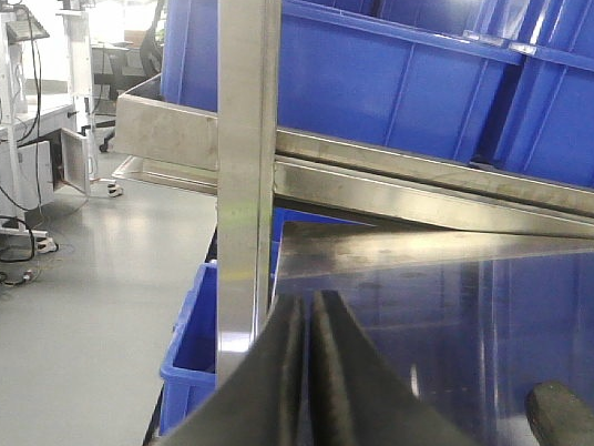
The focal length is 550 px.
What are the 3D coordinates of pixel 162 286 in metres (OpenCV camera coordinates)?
(-0.513, 0.242, 2.106)

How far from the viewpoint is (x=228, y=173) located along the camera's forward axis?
0.615 meters

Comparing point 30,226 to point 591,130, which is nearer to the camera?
point 591,130

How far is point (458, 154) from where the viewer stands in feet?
2.497

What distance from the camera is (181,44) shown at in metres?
0.685

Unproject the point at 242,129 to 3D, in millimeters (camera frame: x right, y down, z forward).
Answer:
(-61, -104, 598)

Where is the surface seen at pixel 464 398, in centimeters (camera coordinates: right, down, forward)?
(11.3, 11.9, 37.6)

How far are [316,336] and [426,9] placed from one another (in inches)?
68.46

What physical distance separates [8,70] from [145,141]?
140.9cm

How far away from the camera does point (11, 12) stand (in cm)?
171.9

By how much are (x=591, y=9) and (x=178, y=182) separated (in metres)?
0.548

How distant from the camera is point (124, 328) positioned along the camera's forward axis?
6.038ft

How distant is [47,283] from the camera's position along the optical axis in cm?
209.0

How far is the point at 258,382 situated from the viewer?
0.276ft

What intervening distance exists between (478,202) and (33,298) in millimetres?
1789

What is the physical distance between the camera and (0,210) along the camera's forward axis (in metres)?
2.126

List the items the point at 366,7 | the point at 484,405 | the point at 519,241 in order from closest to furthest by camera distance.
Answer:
the point at 484,405, the point at 519,241, the point at 366,7

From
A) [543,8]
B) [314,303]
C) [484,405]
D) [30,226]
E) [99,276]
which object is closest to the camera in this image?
[314,303]

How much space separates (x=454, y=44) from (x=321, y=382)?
662 millimetres

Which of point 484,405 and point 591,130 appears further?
point 591,130

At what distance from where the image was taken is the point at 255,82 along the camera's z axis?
0.580m

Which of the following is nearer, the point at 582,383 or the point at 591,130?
the point at 582,383

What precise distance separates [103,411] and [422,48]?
1269 mm
